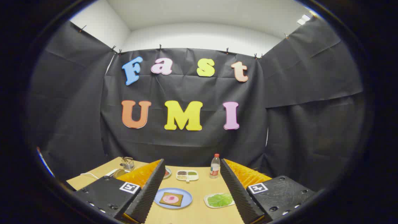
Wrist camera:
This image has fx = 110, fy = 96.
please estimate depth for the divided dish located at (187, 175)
700 mm
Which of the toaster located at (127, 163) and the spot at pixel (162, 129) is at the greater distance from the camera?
The spot at pixel (162, 129)
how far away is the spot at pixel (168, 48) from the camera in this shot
1097 mm
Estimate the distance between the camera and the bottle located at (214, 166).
660 mm
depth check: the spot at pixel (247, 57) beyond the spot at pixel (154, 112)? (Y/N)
Y
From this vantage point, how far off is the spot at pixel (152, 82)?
1049 mm
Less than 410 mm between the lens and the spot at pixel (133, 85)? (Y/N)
N
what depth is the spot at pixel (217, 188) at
527 mm
